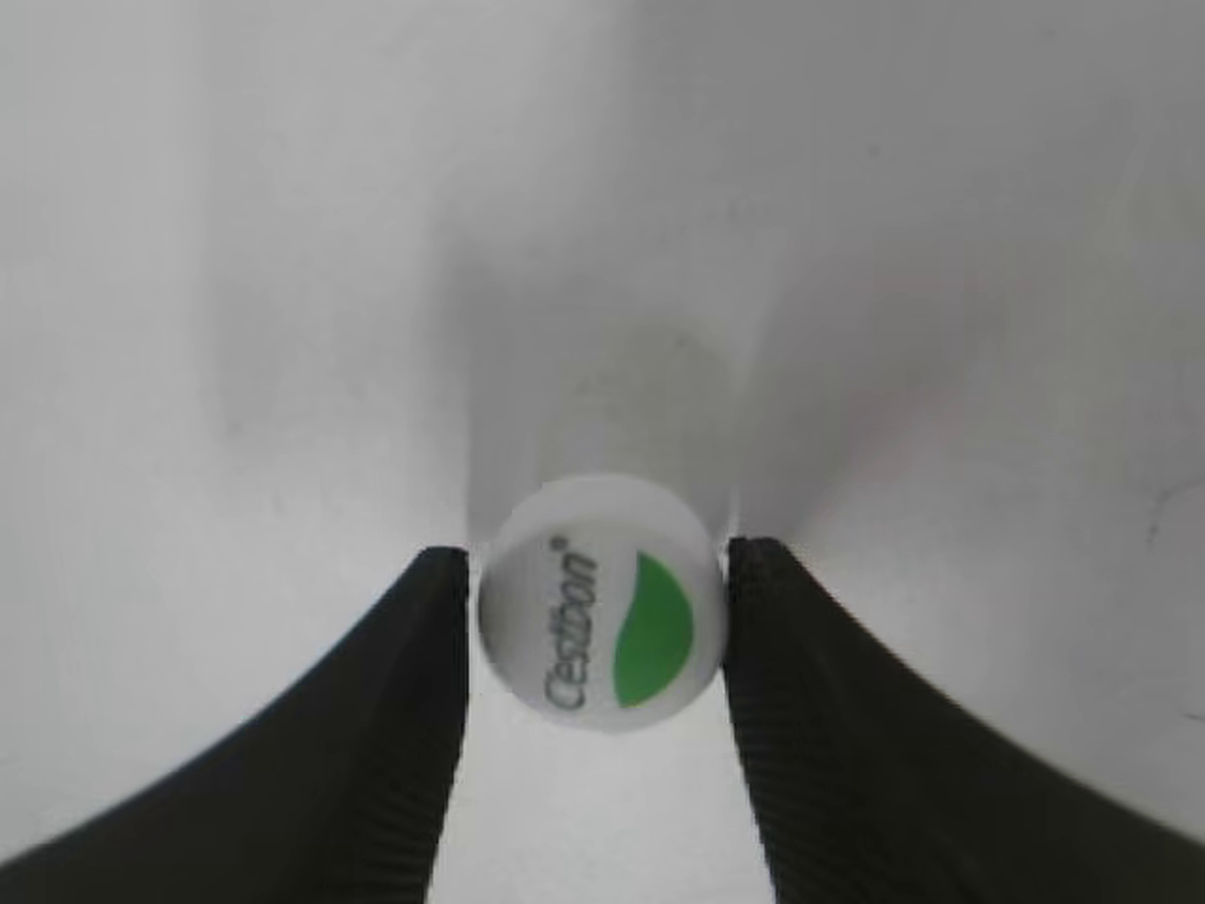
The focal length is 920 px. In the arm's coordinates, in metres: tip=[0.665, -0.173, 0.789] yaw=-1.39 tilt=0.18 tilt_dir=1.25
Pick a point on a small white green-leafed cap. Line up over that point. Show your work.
Small white green-leafed cap: pixel (599, 628)
Where the gripper would land: (597, 611)
Gap right in the picture ≈ 0.002 m
Gap up in the picture ≈ 0.005 m
Picture right, in the arm's axes = (cos(yaw), sin(yaw)) = (cos(-1.39), sin(-1.39)) = (0.180, -0.984)
Picture up, in the arm's axes = (-sin(yaw), cos(yaw)) = (0.984, 0.180)
Move = gap right * picture right + gap up * picture up = 0.002 * (0.180, -0.984) + 0.005 * (0.984, 0.180) = (0.005, -0.001) m
Target = tip + move = (0.665, -0.173) + (0.005, -0.001) = (0.670, -0.174) m
Length of the move = sqrt(0.005^2 + (-0.001)^2) = 0.005 m
Lined up to begin with (within 0.02 m)? 0.005 < 0.02, so yes
